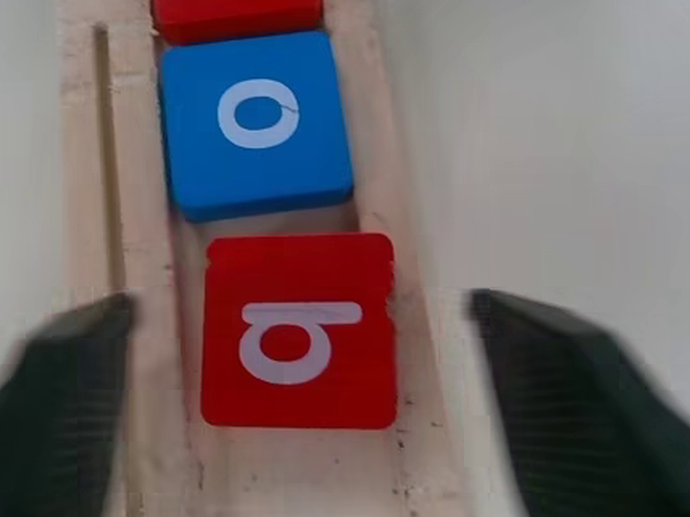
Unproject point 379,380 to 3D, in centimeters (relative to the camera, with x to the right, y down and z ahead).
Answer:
(0.5, 2.0, 10.3)

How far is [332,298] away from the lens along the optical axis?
10.6cm

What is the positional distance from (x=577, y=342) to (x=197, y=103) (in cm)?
7.7

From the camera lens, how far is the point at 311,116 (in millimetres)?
116

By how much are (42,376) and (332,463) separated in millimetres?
58

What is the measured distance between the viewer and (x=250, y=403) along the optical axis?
0.102m

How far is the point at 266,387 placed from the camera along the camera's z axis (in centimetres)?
10.2

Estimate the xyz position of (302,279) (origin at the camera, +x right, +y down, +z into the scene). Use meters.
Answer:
(-0.007, 0.004, 0.106)

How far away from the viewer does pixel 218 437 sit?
11.1 centimetres

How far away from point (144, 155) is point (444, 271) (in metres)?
0.061

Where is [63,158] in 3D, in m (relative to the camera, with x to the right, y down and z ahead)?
(-0.054, -0.019, 0.117)

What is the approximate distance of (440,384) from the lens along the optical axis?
0.113 meters

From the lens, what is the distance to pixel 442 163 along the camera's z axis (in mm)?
130

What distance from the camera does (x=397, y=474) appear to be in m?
0.112

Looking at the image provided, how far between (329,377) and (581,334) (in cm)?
4.0

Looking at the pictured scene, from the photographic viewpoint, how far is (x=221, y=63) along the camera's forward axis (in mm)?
118

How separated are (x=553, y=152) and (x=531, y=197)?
0.038 ft

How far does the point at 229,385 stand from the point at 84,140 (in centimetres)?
5.5
